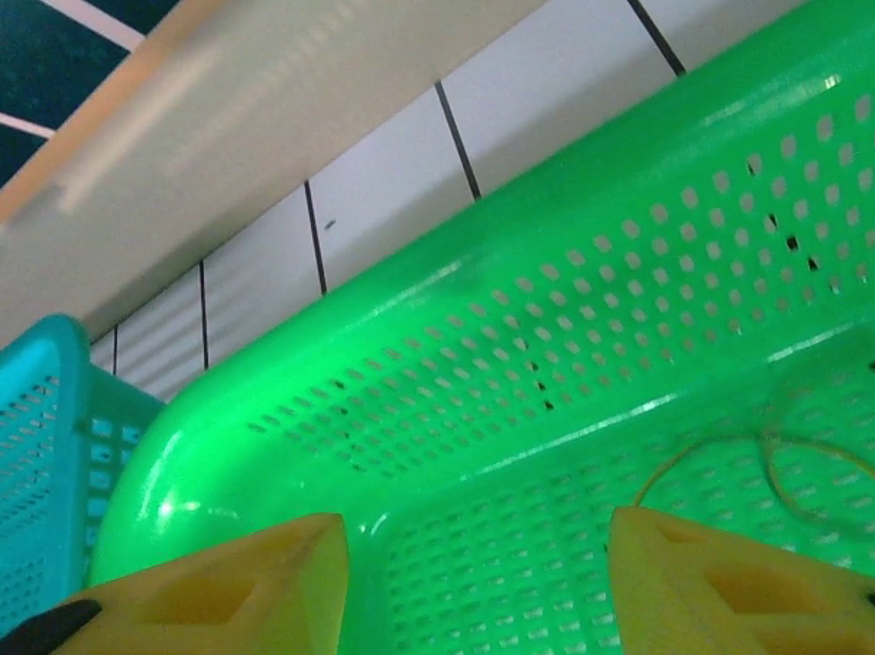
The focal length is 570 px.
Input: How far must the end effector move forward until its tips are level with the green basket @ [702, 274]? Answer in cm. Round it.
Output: 7 centimeters
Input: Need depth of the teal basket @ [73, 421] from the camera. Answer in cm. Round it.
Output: 21 centimeters
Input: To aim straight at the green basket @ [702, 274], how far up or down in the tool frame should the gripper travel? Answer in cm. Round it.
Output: up 2 centimeters
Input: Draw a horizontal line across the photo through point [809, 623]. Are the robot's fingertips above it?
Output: yes
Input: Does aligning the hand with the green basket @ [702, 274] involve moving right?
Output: yes
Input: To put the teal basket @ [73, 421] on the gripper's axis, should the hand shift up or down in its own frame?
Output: down
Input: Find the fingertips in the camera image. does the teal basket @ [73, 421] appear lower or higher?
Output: higher
